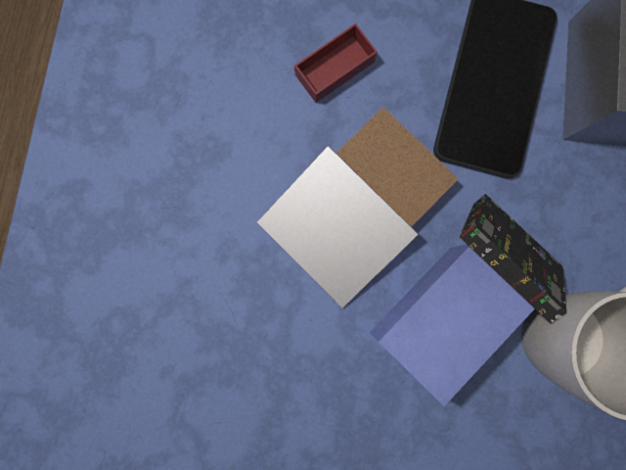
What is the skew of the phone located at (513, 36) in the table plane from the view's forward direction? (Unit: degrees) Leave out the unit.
15
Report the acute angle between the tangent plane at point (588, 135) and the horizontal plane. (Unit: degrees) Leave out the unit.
90
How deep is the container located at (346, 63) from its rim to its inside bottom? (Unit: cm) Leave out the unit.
2
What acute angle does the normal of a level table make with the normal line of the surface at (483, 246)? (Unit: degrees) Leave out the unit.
37
